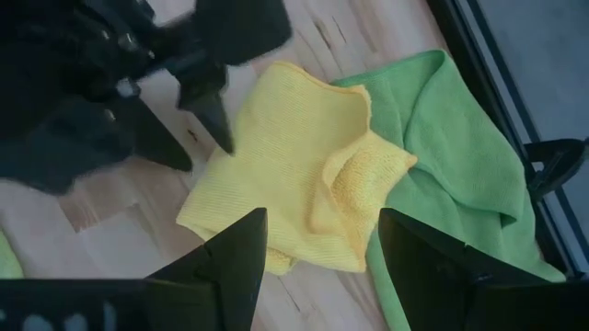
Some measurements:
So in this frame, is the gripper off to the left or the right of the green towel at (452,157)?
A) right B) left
B) left
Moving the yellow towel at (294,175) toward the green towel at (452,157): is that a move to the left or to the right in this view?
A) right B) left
A) right
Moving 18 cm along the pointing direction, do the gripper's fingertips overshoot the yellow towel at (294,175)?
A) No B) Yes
B) Yes
